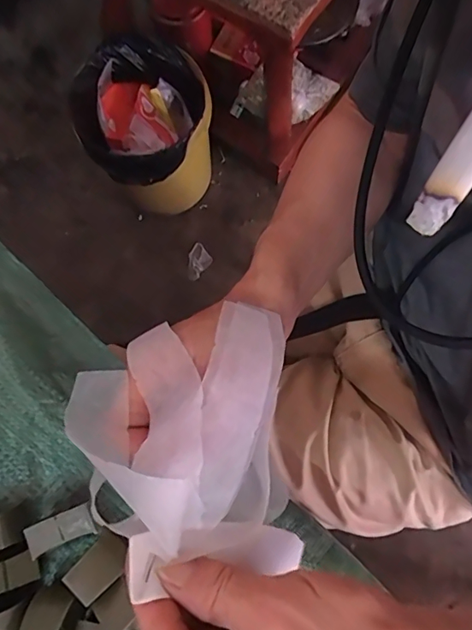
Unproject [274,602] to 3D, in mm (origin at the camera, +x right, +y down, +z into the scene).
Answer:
(16, 116, 194)

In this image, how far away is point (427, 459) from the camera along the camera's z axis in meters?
0.426

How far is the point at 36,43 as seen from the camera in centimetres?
127.8

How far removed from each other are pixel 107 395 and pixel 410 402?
0.277 metres

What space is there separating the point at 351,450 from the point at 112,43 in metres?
0.923

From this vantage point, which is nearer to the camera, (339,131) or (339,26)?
(339,131)

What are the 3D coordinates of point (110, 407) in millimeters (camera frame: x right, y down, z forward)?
(-67, 49, 255)

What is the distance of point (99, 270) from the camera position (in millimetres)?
1181

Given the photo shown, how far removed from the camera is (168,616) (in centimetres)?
21.0

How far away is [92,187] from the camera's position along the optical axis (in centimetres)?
125.7

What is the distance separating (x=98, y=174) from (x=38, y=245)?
0.247 m

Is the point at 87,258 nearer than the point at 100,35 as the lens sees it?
Yes

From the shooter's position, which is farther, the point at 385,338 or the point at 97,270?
the point at 97,270

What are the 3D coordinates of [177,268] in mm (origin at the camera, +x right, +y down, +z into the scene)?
(-143, -114, 1166)

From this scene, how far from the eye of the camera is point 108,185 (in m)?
1.253

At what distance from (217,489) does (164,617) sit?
0.189ft

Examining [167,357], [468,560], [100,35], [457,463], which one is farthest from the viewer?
[100,35]

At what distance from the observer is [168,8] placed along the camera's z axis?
3.541 feet

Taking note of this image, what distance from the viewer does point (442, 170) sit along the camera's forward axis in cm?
9.9

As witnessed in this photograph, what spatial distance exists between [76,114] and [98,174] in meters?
0.369

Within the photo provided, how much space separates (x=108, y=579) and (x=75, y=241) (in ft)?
3.357

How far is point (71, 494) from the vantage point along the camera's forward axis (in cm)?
36.0

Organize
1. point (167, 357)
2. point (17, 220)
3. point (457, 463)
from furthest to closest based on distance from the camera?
point (17, 220)
point (457, 463)
point (167, 357)
